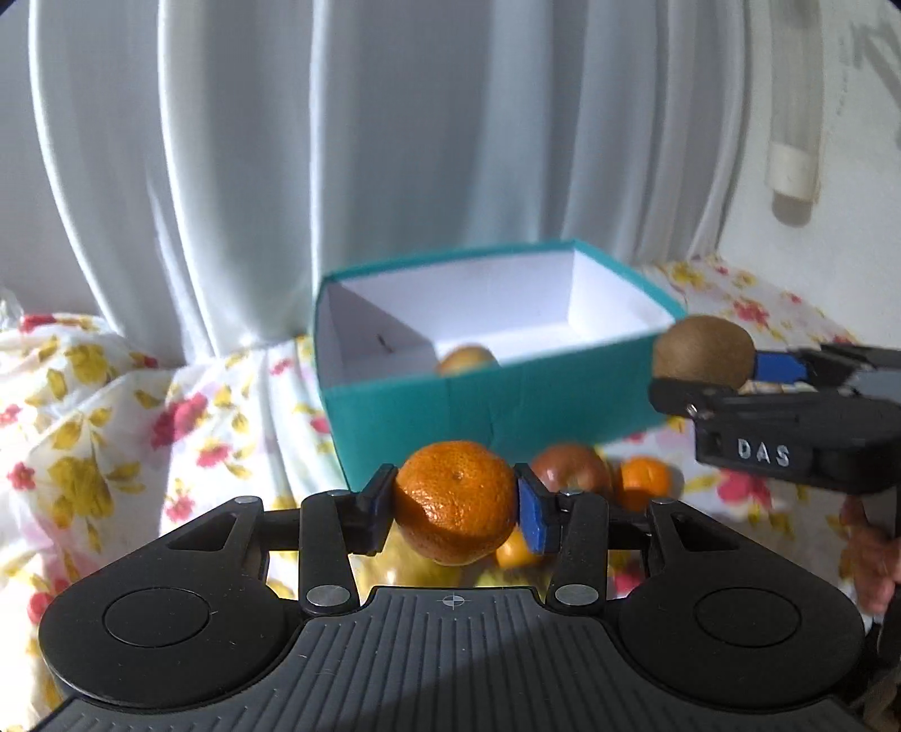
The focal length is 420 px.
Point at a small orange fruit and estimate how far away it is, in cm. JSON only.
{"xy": [455, 491], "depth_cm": 11.7}
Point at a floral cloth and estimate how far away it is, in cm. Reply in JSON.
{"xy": [117, 448], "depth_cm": 31.9}
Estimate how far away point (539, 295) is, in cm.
47.9
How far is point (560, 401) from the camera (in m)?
0.291
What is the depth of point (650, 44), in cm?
40.2
